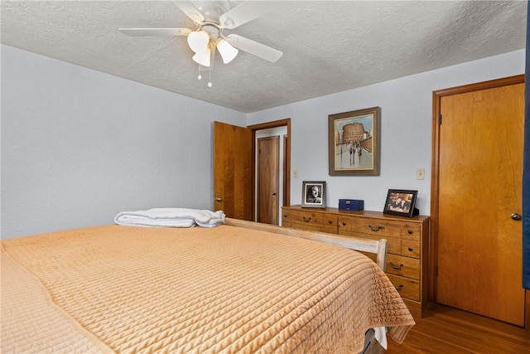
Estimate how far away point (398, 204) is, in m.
2.45
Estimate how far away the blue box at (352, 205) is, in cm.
274.6
